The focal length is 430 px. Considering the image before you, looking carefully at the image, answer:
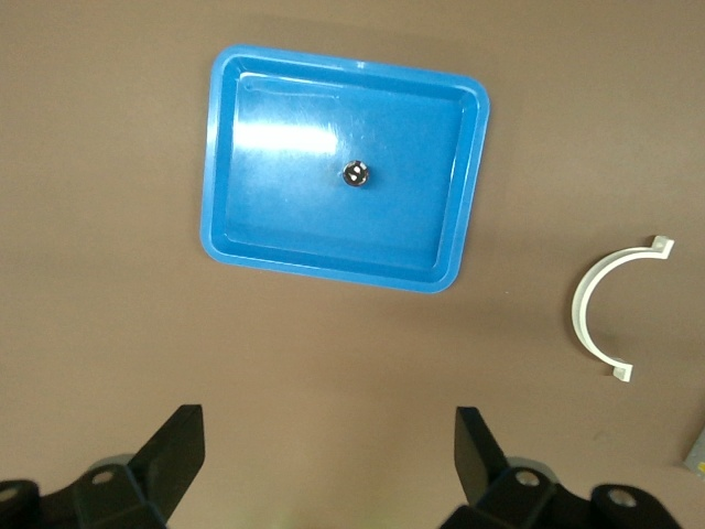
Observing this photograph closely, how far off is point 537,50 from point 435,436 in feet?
1.750

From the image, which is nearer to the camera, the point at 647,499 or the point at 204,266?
the point at 647,499

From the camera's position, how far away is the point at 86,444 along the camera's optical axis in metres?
0.644

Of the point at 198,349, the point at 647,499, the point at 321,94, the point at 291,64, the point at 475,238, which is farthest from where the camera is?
the point at 198,349

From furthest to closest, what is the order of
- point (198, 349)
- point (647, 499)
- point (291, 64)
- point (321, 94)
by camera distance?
point (198, 349) → point (321, 94) → point (291, 64) → point (647, 499)

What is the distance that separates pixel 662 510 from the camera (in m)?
0.093

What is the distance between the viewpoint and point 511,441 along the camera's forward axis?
62.4cm

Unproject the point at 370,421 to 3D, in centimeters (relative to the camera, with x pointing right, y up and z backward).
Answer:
(2.1, -22.2, -62.3)

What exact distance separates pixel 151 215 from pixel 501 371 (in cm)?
52.6

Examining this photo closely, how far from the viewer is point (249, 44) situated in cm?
51.9

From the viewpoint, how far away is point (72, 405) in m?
0.631

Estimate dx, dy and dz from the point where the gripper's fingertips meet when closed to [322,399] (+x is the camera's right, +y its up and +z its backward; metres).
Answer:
(-0.039, -0.126, -0.453)

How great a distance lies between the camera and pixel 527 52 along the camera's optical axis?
20.17 inches

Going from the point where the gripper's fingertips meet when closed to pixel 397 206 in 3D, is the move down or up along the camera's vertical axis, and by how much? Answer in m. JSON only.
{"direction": "up", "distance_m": 0.143}

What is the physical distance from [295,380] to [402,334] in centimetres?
16.7

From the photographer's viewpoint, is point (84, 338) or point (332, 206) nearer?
point (332, 206)

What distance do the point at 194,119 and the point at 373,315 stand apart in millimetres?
346

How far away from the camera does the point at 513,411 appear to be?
2.012 feet

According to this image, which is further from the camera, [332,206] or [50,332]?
[50,332]

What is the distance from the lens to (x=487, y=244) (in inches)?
22.16

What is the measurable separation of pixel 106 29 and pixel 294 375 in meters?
0.505

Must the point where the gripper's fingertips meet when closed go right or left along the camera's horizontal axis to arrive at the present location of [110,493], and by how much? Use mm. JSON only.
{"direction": "left", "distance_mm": 47}

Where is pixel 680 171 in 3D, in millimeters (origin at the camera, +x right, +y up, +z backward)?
(411, 124, -536)

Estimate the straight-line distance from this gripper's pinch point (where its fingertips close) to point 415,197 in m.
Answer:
0.426

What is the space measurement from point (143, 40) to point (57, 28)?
0.106 meters

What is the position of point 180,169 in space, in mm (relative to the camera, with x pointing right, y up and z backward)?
(-229, 130, -553)

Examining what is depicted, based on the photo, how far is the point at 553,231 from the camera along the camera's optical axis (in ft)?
1.827
